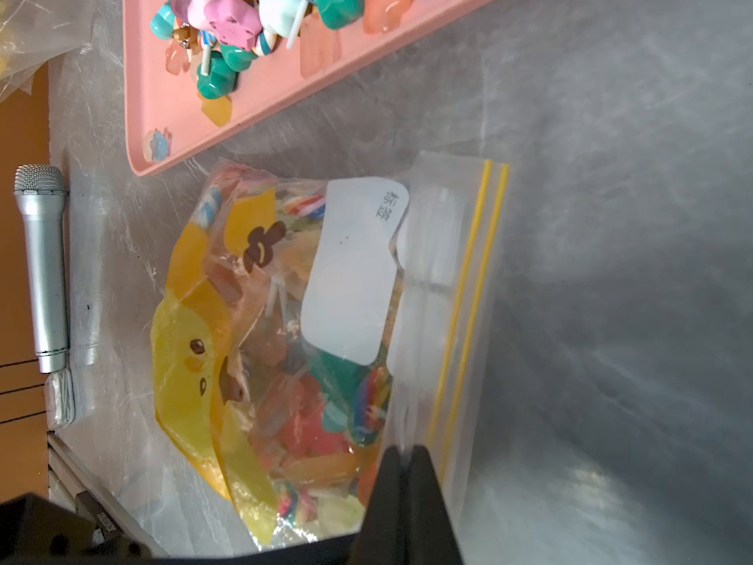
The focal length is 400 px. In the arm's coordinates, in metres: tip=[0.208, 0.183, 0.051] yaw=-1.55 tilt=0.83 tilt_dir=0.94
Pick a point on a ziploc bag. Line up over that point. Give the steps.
Ziploc bag: at (342, 276)
Where the gripper would land: (493, 413)
Error right in the image ≈ -0.043 m
Error up in the image ≈ 0.040 m
Image right, in the arm's axes = (cos(yaw), sin(yaw)) = (cos(-1.55), sin(-1.55)) = (0.021, -1.000)
Image up, in the arm's axes = (-sin(yaw), cos(yaw)) = (1.000, 0.021)
Move = error right * image right + error up * image up = -0.043 * (0.021, -1.000) + 0.040 * (1.000, 0.021) = (0.039, 0.044) m
Target = tip + move = (0.208, 0.183) + (0.039, 0.044) = (0.247, 0.227) m
Distance to move = sqrt(0.039^2 + 0.044^2) = 0.059 m
Lined up before the move (within 0.02 m)? 0.059 >= 0.02, so no
